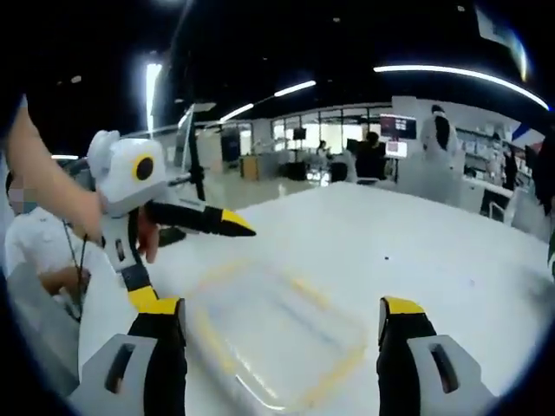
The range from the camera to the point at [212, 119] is 468.8 centimetres.
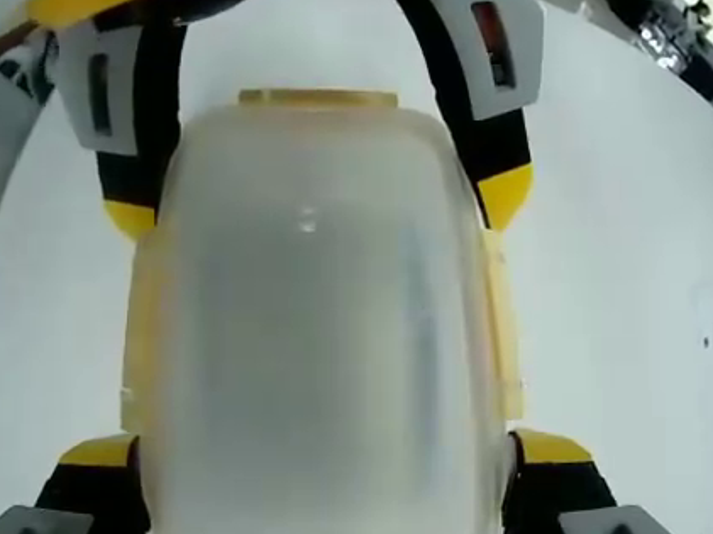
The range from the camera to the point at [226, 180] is 14.8 centimetres.
